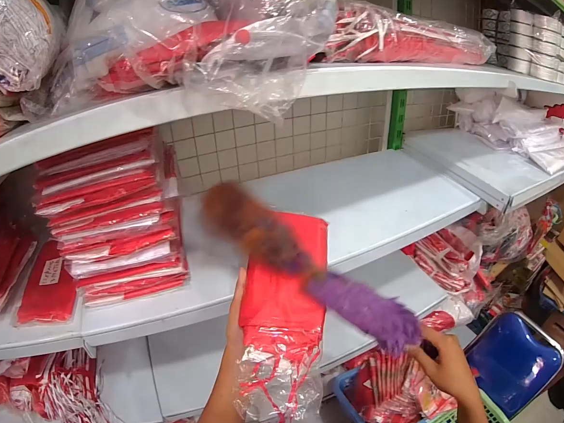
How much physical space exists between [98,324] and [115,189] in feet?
0.713

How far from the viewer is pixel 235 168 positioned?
2.395 feet

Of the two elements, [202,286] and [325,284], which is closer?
[325,284]

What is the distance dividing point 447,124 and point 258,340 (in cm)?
106.5

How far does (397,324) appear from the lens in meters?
0.338

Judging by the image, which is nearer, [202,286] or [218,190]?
[218,190]

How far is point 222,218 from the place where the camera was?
1.280ft

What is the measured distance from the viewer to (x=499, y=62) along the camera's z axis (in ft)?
2.406

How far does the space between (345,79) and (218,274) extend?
0.350m

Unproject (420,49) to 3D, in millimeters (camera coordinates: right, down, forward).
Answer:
(218, -256, 380)

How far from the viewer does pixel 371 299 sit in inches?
14.10

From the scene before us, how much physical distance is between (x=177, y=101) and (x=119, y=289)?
12.32 inches

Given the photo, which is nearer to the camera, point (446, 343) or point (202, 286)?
point (446, 343)

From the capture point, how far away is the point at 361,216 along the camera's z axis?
22.24 inches

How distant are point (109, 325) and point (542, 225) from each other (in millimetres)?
1777

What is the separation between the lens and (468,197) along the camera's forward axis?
61.3 cm

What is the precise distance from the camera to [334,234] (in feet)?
1.713

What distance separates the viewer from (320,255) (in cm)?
43.7

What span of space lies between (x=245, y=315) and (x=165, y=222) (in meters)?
0.167

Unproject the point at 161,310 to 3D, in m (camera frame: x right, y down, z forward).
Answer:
(-0.184, 0.152, 0.405)

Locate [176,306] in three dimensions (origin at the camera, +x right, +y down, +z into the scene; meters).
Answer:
(-0.162, 0.146, 0.415)
